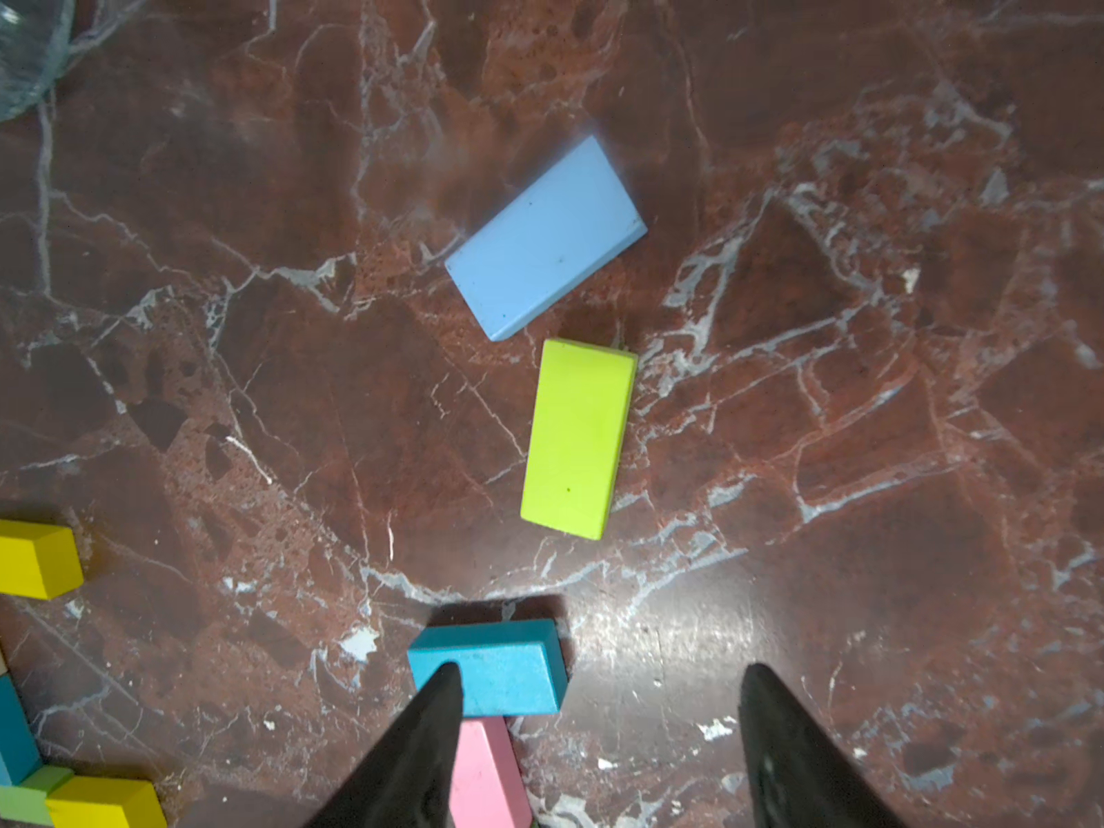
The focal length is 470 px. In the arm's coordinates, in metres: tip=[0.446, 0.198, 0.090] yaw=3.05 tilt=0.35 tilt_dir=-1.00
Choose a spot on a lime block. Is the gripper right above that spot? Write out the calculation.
Lime block: at (579, 437)
Going straight down, the gripper lands at: (649, 519)
Error right in the picture ≈ -0.023 m
Error up in the picture ≈ 0.031 m
Picture right, in the arm's axes = (cos(yaw), sin(yaw)) = (cos(3.05), sin(3.05)) = (-0.996, 0.091)
Picture up, in the arm's axes = (-sin(yaw), cos(yaw)) = (-0.091, -0.996)
Move = error right · picture right + error up · picture up = -0.023 · (-0.996, 0.091) + 0.031 · (-0.091, -0.996) = (0.020, -0.033) m
New position = tip + move = (0.446, 0.198) + (0.020, -0.033) = (0.466, 0.165) m
Length of the move = √(0.020² + (-0.033)²) = 0.039 m
Lined up (within 0.02 m)? 0.039 ≥ 0.02, so no
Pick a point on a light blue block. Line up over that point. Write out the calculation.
Light blue block: at (544, 238)
Going straight down, the gripper lands at: (649, 519)
Error right in the picture ≈ -0.033 m
Error up in the picture ≈ 0.090 m
Picture right, in the arm's axes = (cos(yaw), sin(yaw)) = (cos(3.05), sin(3.05)) = (-0.996, 0.091)
Picture up, in the arm's axes = (-sin(yaw), cos(yaw)) = (-0.091, -0.996)
Move = error right · picture right + error up · picture up = -0.033 · (-0.996, 0.091) + 0.090 · (-0.091, -0.996) = (0.025, -0.093) m
New position = tip + move = (0.446, 0.198) + (0.025, -0.093) = (0.471, 0.105) m
Length of the move = √(0.025² + (-0.093)²) = 0.096 m
Already lined up (within 0.02 m)? 0.096 ≥ 0.02, so no
